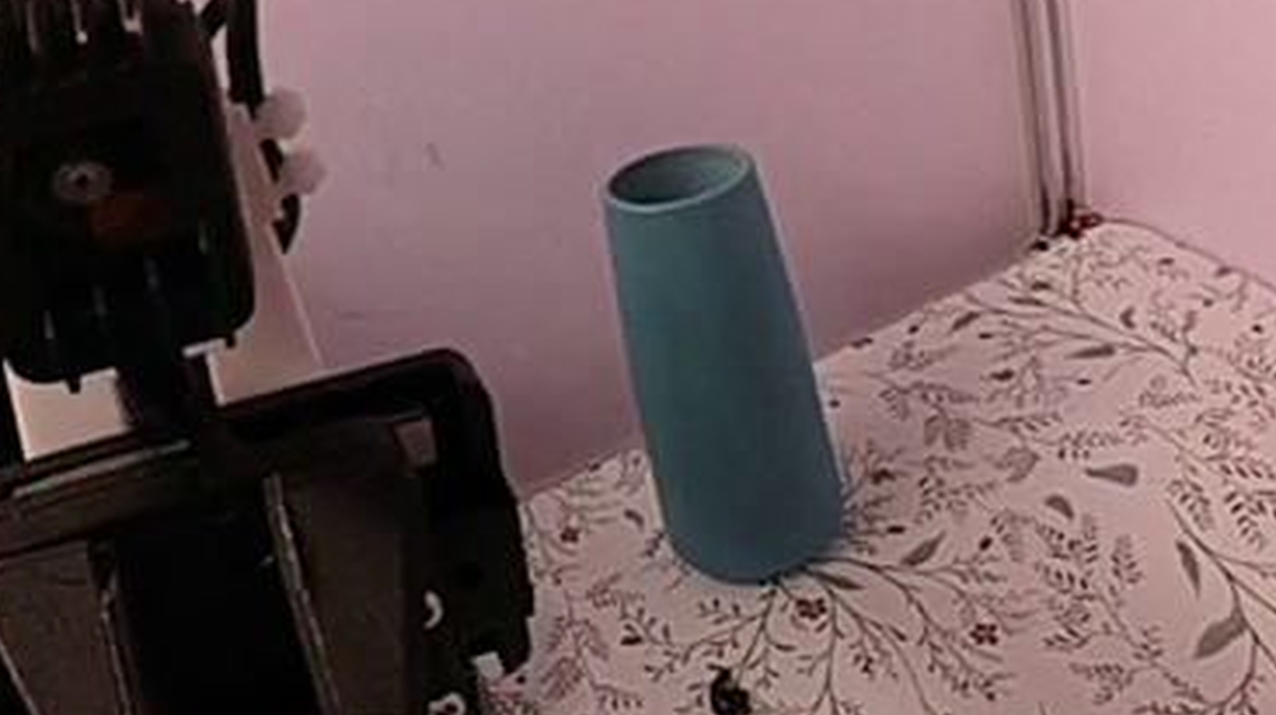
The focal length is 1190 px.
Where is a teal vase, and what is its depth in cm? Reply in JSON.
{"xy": [705, 291], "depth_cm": 52.9}
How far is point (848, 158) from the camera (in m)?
0.804
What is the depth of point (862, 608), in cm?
58.8
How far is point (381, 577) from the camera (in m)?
0.153
